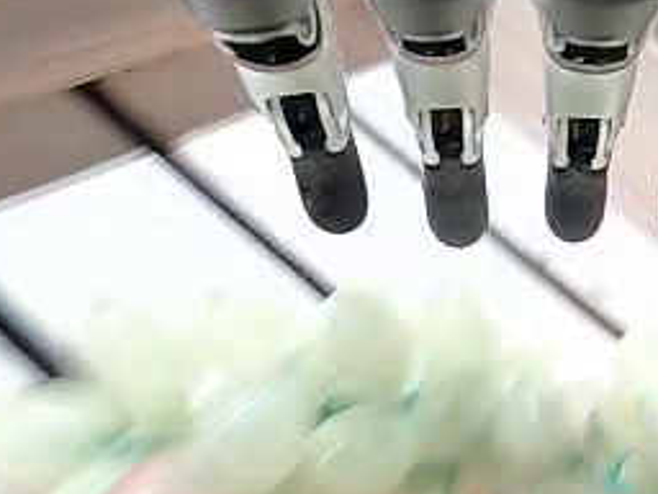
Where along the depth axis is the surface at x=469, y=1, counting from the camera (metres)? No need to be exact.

0.11 metres.

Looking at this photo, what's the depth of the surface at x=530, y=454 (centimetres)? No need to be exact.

17 centimetres.

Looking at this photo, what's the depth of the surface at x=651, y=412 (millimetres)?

183 millimetres.

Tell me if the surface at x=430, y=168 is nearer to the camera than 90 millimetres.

No.

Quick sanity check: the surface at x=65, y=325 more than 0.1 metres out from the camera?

Yes.

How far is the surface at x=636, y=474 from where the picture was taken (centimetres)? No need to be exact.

17 centimetres.

